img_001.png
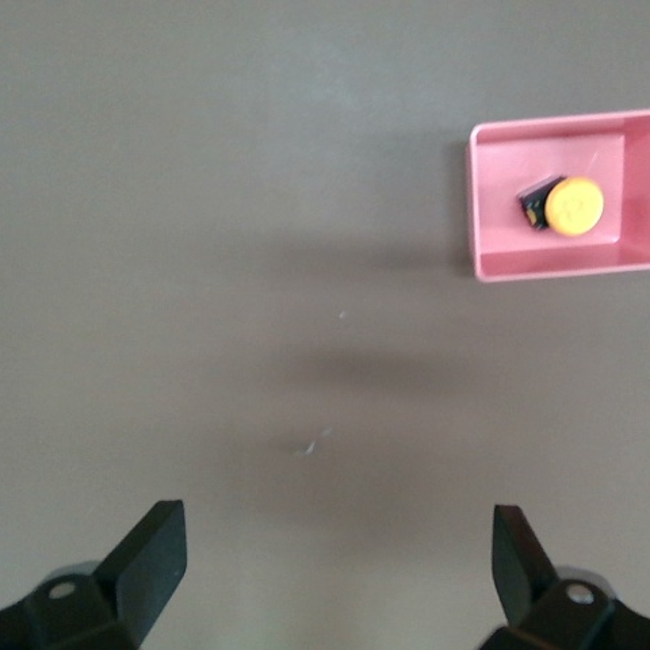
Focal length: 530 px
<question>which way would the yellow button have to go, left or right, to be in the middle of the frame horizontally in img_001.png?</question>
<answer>Left</answer>
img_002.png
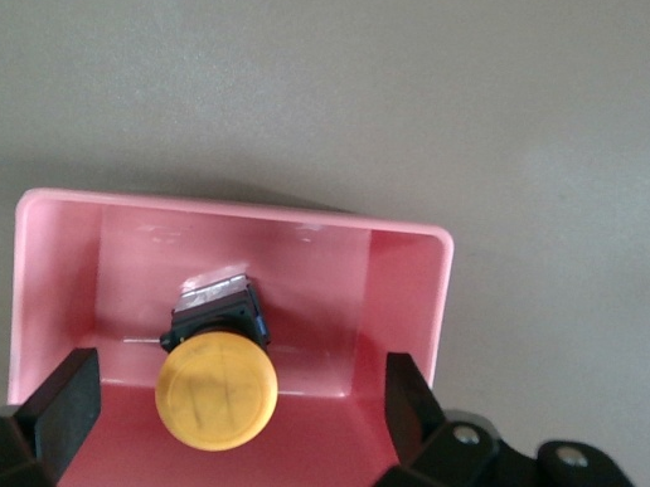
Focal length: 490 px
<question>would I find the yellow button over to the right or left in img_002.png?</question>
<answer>Left</answer>
